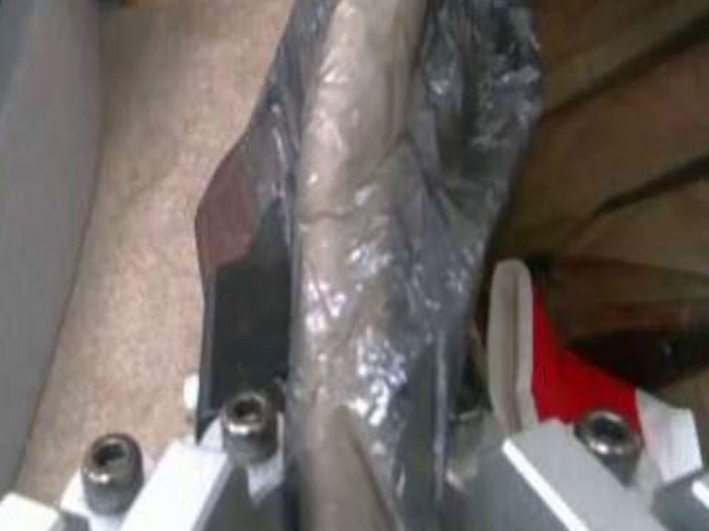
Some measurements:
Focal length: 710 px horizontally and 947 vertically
Behind point x=6, y=225, at a greater camera distance, sits point x=139, y=283, by 4.4 in.
The photo places point x=103, y=387 at a depth of 27.0 in.
When point x=163, y=313 and point x=127, y=153 are compared by distance to the camera, the closer is point x=163, y=313.
